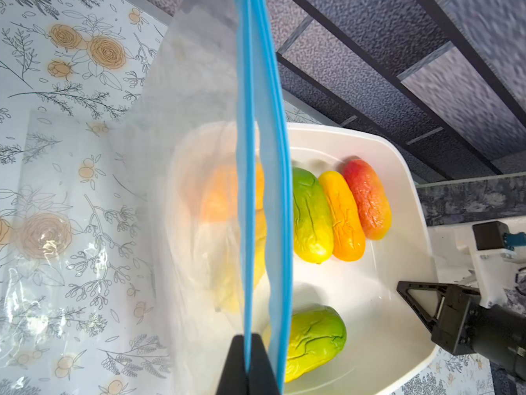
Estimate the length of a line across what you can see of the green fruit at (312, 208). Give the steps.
Physical size ≈ 10.2 cm
Endpoints: (312, 174), (314, 262)
Size in the image = √((314 - 312)² + (262 - 174)²) = 88 px
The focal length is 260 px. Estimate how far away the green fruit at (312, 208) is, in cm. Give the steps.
Depth = focal length · physical size / size in the image = 260 · 10.2 / 88 = 30.1 cm
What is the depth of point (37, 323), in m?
0.220
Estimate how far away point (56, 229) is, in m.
0.242
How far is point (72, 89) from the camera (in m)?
0.276
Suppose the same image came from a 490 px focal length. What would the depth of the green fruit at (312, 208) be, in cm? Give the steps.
Depth = focal length · physical size / size in the image = 490 · 10.2 / 88 = 56.8 cm
